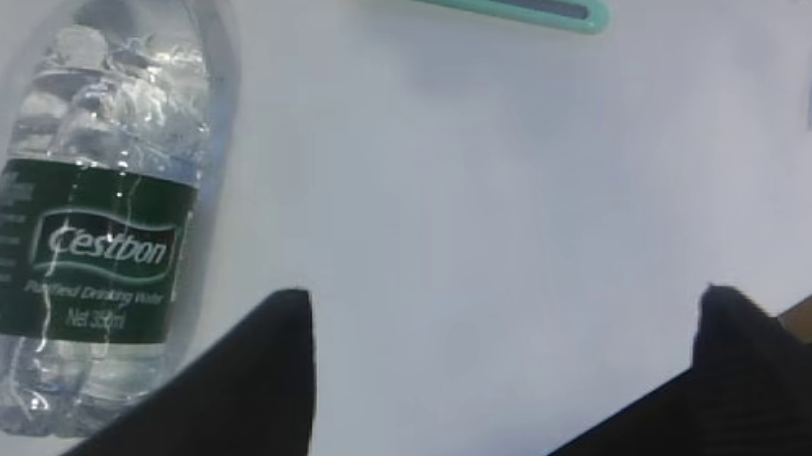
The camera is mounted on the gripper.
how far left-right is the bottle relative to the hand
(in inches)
left 5.1 inches
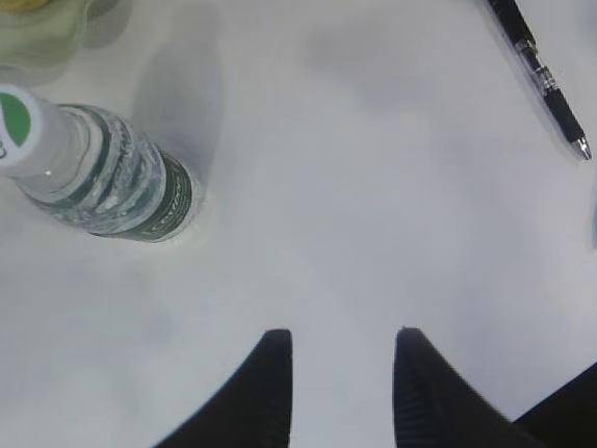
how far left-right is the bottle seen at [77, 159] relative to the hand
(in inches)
left 4.4 inches
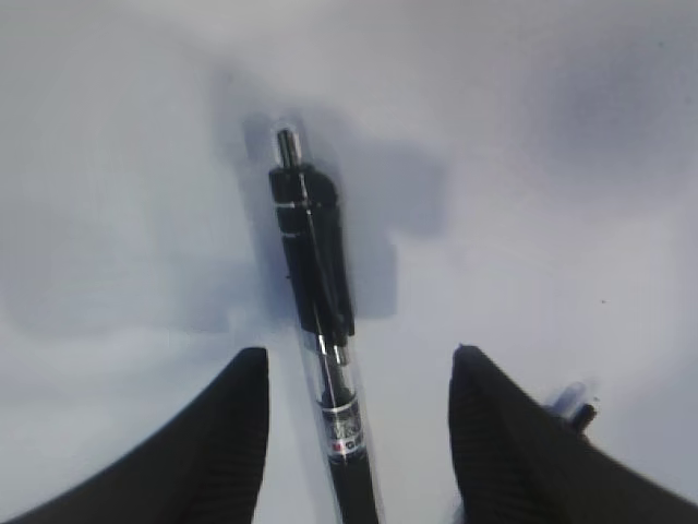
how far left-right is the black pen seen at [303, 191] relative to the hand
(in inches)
left 0.5 inches
